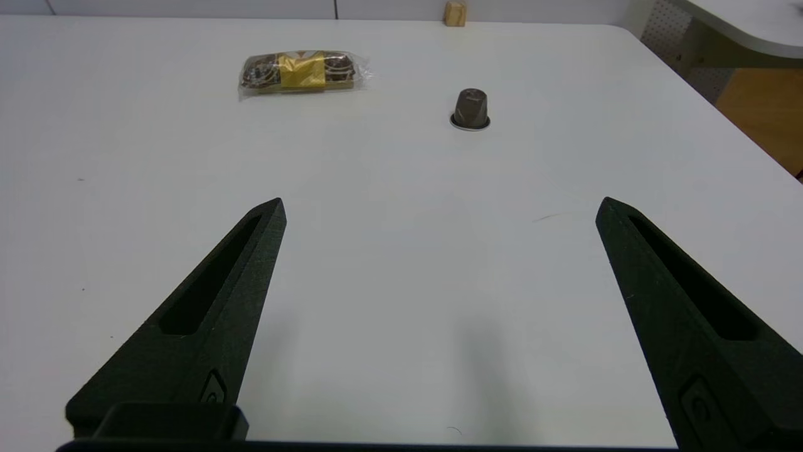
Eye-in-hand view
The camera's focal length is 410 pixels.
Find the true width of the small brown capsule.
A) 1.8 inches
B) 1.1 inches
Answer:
B)
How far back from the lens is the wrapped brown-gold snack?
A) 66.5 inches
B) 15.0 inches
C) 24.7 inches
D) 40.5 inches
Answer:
B)
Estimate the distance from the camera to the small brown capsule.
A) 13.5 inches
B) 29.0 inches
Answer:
A)
